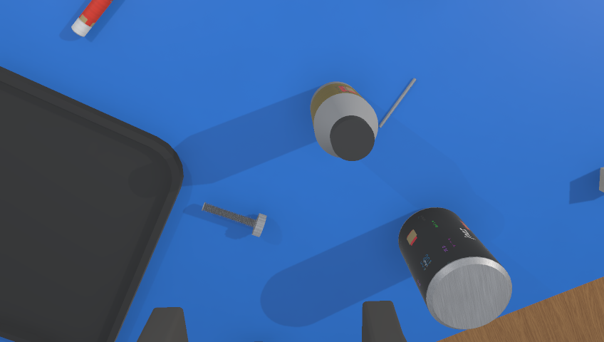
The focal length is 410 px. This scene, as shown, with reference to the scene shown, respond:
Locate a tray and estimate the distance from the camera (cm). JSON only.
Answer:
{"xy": [75, 214], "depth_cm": 43.3}

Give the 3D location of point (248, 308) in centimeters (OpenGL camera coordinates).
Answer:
(-6.3, -16.2, -47.9)

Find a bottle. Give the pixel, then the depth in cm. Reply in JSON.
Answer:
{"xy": [343, 121], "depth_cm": 27.7}

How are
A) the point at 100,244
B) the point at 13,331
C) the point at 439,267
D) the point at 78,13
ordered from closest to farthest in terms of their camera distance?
the point at 439,267 → the point at 78,13 → the point at 100,244 → the point at 13,331

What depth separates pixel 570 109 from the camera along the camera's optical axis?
0.408 metres

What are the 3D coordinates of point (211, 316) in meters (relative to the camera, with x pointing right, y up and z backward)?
(-0.108, -0.173, -0.482)

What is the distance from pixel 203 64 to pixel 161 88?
4.8 cm

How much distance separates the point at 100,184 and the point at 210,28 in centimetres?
19.8

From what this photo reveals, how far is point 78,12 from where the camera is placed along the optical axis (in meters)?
0.371

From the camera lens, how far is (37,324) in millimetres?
479

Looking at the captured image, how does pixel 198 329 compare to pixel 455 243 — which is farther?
pixel 198 329

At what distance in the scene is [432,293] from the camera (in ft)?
1.137

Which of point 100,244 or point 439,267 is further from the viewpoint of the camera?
point 100,244

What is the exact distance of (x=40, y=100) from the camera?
0.394 meters

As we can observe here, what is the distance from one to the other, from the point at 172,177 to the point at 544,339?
58.15 inches

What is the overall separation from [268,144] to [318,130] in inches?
4.46

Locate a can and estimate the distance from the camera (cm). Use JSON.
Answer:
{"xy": [454, 269], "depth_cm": 33.9}

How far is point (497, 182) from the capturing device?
0.432 meters

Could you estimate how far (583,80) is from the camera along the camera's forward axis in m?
0.399

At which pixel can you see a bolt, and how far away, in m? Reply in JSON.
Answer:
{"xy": [238, 218], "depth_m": 0.425}

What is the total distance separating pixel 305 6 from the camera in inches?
14.67
